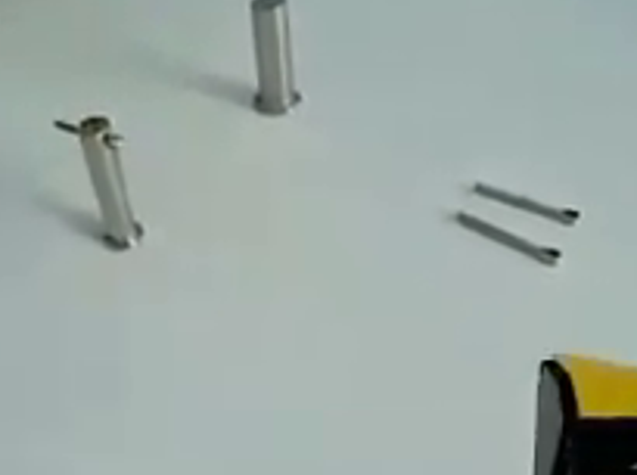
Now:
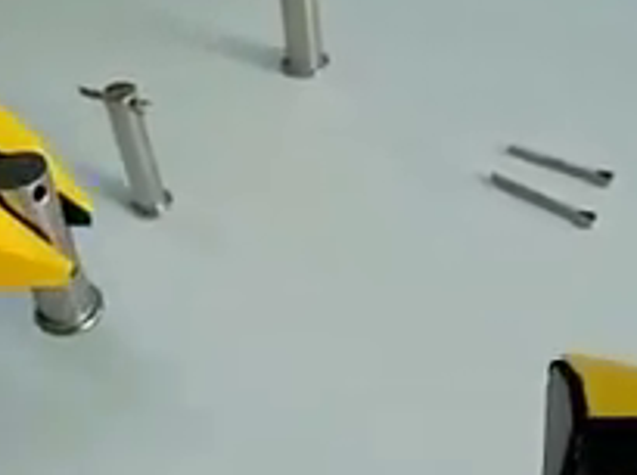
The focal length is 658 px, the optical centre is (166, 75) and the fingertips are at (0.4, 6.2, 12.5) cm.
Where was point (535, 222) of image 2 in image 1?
[501, 259]
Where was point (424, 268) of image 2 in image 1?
[390, 303]
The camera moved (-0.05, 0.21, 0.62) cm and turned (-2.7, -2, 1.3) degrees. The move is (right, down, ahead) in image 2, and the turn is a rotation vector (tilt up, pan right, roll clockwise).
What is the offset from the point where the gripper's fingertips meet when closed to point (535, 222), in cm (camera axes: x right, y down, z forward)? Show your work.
Match in image 1: (501, 259)
Lens distortion: too large to triangulate
Depth ≈ 23.1 cm
Right of the camera ≈ 14.9 cm
Down from the camera ≈ 5.9 cm
Offset = (right, down, depth) - fingertips = (14.9, 5.9, 23.1) - (0.4, 6.2, 12.5) = (14.5, -0.3, 10.6) cm
Between the fingers? no
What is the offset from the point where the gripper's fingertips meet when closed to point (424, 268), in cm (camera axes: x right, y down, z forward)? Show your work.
Match in image 1: (390, 303)
Lens distortion: too large to triangulate
Depth ≈ 22.8 cm
Right of the camera ≈ 9.7 cm
Down from the camera ≈ 7.3 cm
Offset = (right, down, depth) - fingertips = (9.7, 7.3, 22.8) - (0.4, 6.2, 12.5) = (9.3, 1.1, 10.3) cm
Between the fingers? no
